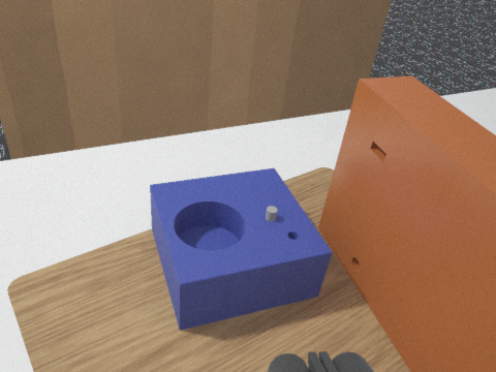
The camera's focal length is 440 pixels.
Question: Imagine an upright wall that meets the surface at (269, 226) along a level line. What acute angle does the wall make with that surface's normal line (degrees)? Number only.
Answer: 1

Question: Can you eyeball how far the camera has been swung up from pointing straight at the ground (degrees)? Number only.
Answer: 53

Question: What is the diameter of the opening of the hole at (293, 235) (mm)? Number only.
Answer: 7

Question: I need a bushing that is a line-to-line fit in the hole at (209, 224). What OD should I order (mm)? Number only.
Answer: 48

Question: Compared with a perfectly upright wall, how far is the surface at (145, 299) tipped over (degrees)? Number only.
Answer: 90

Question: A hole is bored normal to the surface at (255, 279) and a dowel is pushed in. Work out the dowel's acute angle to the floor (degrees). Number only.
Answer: 0

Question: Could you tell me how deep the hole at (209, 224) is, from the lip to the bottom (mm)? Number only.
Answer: 24

